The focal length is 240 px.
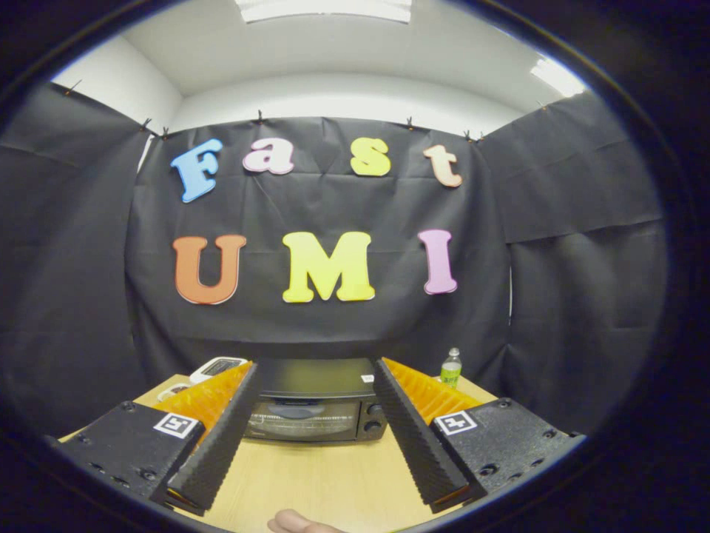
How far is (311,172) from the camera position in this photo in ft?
3.095

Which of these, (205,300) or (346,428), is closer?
(346,428)

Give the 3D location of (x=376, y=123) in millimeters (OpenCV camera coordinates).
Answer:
(157, -889, 1066)

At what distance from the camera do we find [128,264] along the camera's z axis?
0.635m

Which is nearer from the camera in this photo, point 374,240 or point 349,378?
point 349,378

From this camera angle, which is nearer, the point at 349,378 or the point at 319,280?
the point at 349,378

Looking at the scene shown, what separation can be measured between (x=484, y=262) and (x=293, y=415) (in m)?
1.034

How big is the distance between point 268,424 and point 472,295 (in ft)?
3.131

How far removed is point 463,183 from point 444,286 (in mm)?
624

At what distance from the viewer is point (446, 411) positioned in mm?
79

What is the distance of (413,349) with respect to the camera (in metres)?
0.880

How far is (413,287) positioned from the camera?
0.907 m

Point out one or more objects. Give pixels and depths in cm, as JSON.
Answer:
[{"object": "small bottle", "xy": [450, 368], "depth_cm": 57.2}, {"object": "toaster oven", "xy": [314, 403], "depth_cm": 37.8}]

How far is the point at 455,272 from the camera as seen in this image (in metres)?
0.962

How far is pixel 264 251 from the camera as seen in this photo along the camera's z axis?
2.774 feet

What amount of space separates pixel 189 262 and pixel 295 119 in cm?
95.3

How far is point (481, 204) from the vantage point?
3.454 ft

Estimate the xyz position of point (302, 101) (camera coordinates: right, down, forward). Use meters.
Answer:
(-0.248, -1.090, 1.016)
